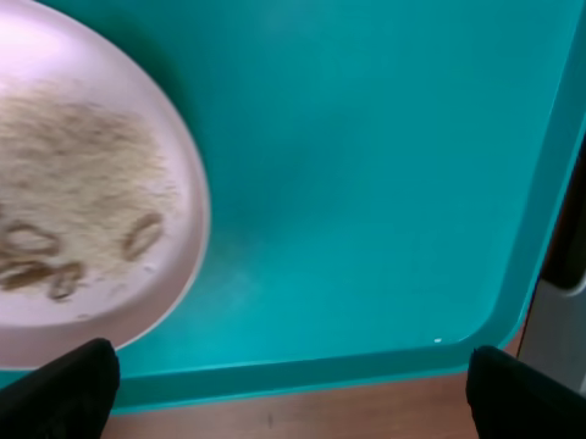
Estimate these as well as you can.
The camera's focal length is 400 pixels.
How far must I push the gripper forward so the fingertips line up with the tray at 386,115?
I'd say 15.7 cm.
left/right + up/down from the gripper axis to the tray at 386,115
You'd move 5.2 cm right and 2.7 cm up.
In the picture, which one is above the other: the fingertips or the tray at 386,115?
In the picture, the tray at 386,115 is above the fingertips.
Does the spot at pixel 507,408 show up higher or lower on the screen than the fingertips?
The spot at pixel 507,408 is lower in the image.
